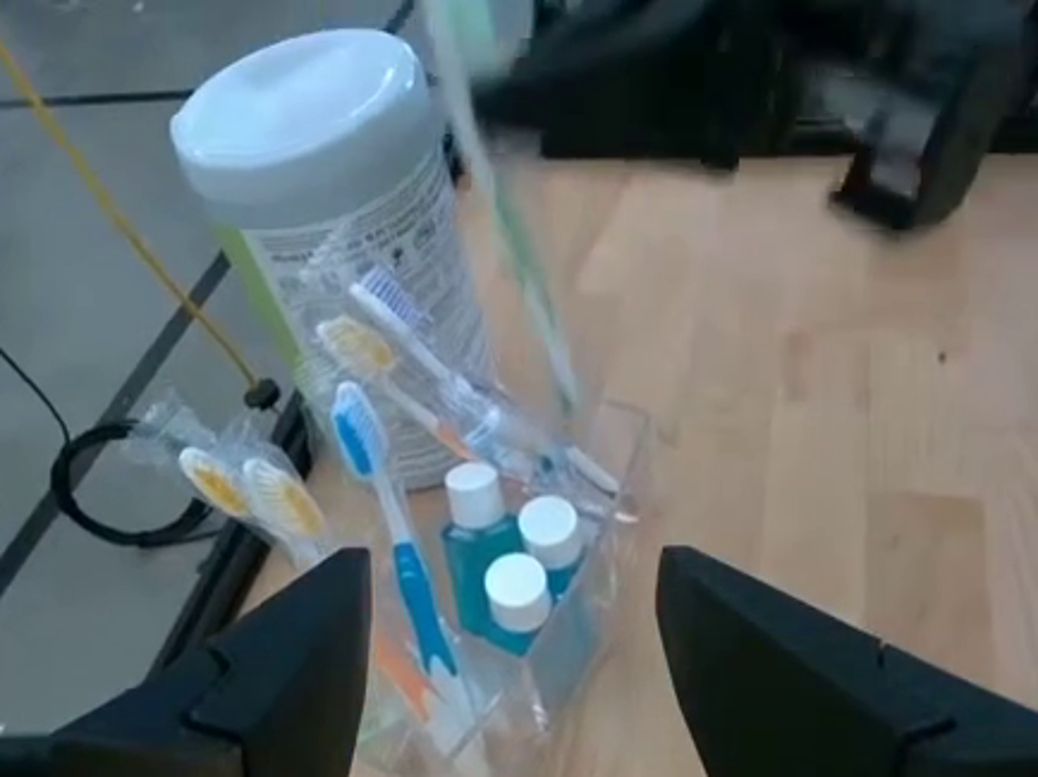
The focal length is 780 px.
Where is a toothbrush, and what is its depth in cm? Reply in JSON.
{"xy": [355, 345], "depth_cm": 29.0}
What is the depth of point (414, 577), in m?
0.281
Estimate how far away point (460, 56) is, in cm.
21.2
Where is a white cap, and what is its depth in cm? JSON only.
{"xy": [515, 574], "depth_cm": 28.2}
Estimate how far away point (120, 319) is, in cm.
207.2
